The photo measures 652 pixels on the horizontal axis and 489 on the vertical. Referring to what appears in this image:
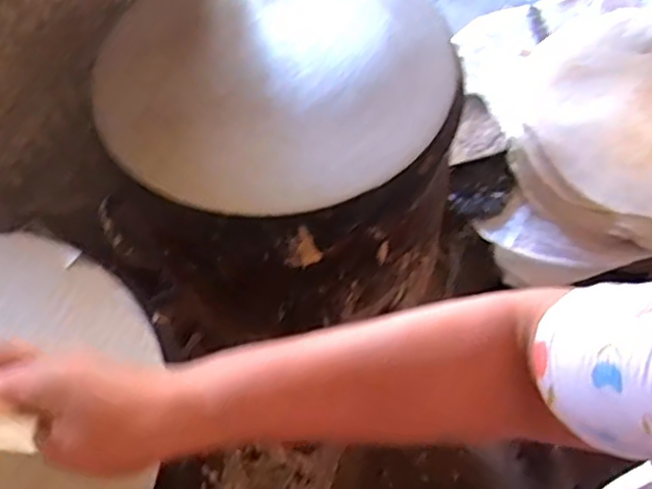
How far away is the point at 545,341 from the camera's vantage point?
368 mm

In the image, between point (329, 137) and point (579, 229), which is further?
point (579, 229)

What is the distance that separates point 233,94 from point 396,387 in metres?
0.423

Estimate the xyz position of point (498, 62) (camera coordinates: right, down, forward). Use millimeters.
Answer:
(276, -290, 1089)

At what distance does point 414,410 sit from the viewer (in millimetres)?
390

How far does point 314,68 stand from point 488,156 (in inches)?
13.25

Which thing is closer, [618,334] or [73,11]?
[618,334]

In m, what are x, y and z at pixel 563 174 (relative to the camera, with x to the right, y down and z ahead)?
(0.321, -0.095, 0.904)

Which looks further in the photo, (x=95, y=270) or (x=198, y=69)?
(x=198, y=69)

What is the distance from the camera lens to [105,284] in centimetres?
61.9

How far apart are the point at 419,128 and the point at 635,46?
1.612 feet

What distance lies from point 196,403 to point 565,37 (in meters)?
0.898

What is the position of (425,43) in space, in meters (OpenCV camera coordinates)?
(0.111, -0.221, 0.759)

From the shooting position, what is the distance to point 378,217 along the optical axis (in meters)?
0.689

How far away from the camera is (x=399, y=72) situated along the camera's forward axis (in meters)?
0.730

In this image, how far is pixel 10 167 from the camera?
43.46 inches

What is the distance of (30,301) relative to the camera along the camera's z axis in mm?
604

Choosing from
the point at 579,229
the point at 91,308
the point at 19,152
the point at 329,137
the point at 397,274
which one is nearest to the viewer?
the point at 91,308

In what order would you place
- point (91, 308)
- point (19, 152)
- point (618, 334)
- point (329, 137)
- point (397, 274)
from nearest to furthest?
point (618, 334) < point (91, 308) < point (329, 137) < point (397, 274) < point (19, 152)

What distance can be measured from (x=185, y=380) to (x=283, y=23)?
0.520 metres

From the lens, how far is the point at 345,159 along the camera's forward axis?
67.9 centimetres

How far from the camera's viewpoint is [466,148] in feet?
3.195

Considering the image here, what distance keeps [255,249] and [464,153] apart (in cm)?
41.4
